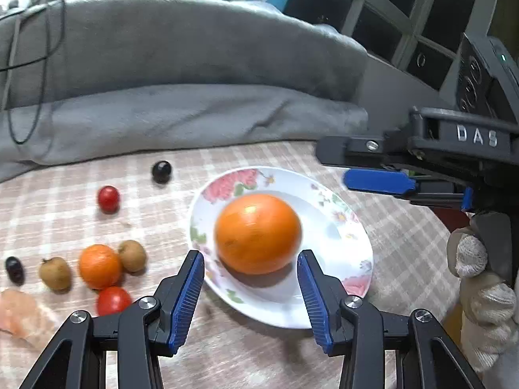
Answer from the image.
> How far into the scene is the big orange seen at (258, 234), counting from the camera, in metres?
approx. 0.163 m
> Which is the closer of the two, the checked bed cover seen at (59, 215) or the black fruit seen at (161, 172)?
the checked bed cover
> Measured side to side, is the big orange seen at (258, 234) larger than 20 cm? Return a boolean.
false
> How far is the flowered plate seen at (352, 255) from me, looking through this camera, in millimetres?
approx. 220 mm
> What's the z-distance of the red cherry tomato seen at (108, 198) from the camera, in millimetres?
approx. 206 mm
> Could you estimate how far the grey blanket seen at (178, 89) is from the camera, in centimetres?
approx. 29.4 cm
